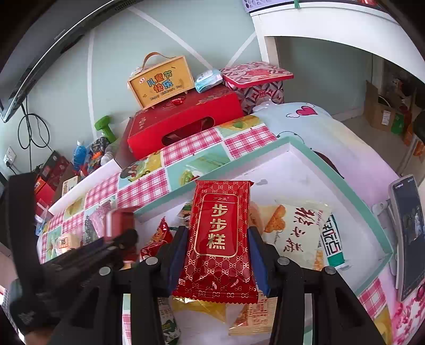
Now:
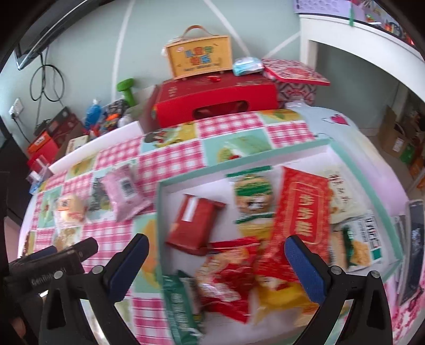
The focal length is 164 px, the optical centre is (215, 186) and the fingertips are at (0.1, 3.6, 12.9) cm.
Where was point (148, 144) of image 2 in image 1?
[124, 179]
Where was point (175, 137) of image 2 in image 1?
[145, 169]
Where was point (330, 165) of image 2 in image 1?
[292, 164]
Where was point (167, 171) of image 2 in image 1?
[140, 202]
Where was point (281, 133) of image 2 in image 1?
[240, 143]
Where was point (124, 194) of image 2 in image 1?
[107, 228]
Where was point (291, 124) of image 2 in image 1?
[250, 130]
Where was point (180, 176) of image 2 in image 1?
[148, 205]
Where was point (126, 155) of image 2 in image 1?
[107, 192]
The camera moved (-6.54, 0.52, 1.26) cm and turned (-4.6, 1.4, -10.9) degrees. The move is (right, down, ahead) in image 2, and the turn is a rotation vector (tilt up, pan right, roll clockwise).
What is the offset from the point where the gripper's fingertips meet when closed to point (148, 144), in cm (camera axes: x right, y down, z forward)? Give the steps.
Match in image 1: (124, 179)
Lens distortion: too large to triangulate
Estimated depth ≈ 29.7 cm
Right of the camera ≈ -13.2 cm
Down from the camera ≈ -8.4 cm
Offset = (right, down, depth) − fingertips = (-13.2, -8.4, 29.7) − (0.1, 3.6, 12.9) = (-13.3, -12.0, 16.8) cm
Would closing now pinch that exact spot? no
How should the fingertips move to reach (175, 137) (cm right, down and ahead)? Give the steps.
Match in image 1: (145, 169)
Lens distortion: too large to triangulate
Estimated depth ≈ 29.5 cm
Right of the camera ≈ -7.5 cm
Down from the camera ≈ -9.3 cm
Offset = (right, down, depth) − fingertips = (-7.5, -9.3, 29.5) − (0.1, 3.6, 12.9) = (-7.6, -12.9, 16.6) cm
Would closing now pinch that exact spot? no
